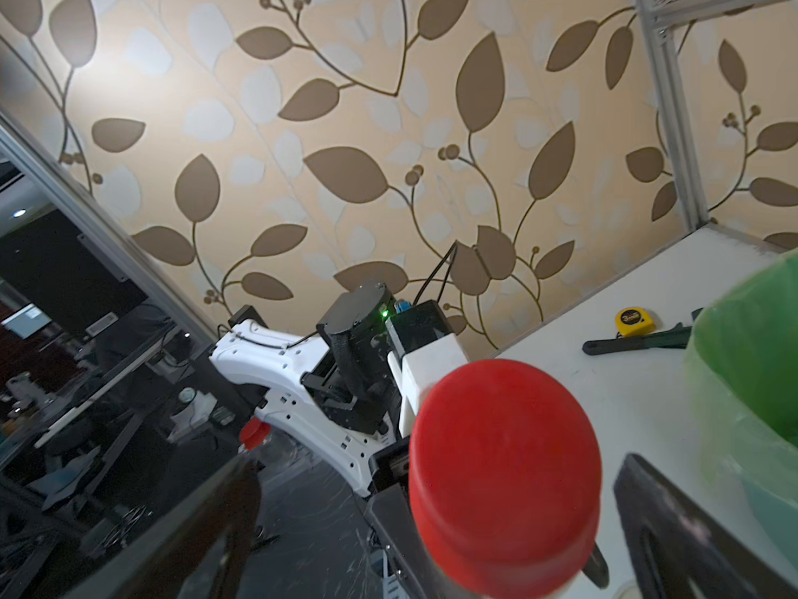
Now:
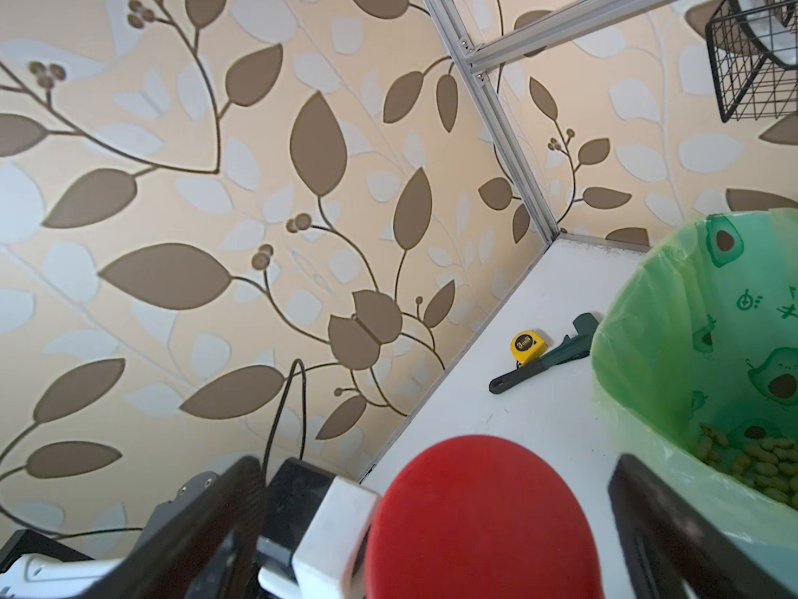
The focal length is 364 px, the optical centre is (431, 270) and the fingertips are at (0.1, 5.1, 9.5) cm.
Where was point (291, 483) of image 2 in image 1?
[426, 315]
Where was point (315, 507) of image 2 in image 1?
[430, 340]
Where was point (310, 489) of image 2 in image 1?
[434, 327]
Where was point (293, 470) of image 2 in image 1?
[431, 309]
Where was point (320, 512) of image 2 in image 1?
[432, 346]
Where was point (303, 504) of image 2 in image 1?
[425, 333]
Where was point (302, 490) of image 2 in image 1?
[429, 324]
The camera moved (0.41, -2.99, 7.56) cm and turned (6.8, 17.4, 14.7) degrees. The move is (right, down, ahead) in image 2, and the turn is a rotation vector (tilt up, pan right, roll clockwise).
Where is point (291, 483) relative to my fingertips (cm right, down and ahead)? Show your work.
Same point in image 1: (426, 315)
Lens distortion: small, but non-square pixels can throw off triangulation
Depth ≈ 15.5 cm
Right of the camera ≈ -6.0 cm
Down from the camera ≈ 8.5 cm
From the fingertips = (right, down, depth) - fingertips = (-6.0, 8.5, 15.5) - (0.1, 5.1, 9.5) = (-6.1, 3.4, 6.0) cm
Is that point where the fingertips would close? no
